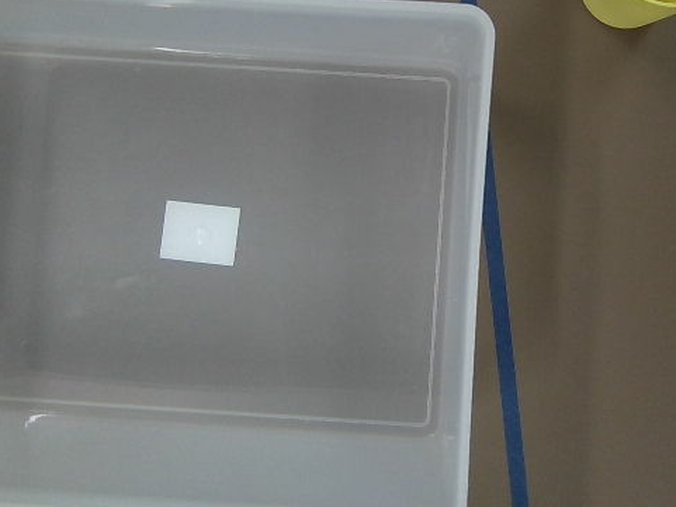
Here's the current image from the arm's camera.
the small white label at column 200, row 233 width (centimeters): 4.4
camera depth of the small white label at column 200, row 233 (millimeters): 393
